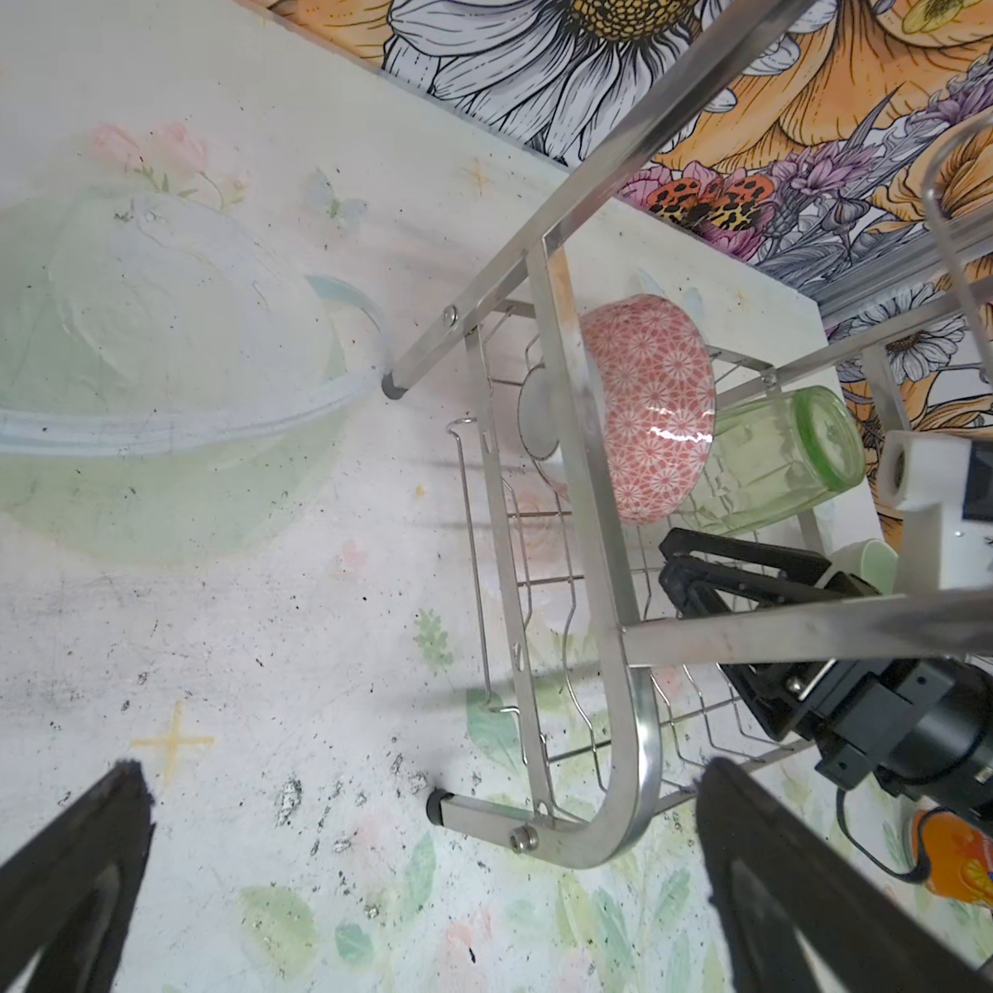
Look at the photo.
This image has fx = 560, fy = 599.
Question: If this photo were rotated 360 degrees, which side would the bowl at [650, 414] be on, right or left?
Answer: Right

Question: If this photo were rotated 90 degrees clockwise, would the green tumbler at [779, 455] end up nearer the top or bottom?
Answer: Bottom

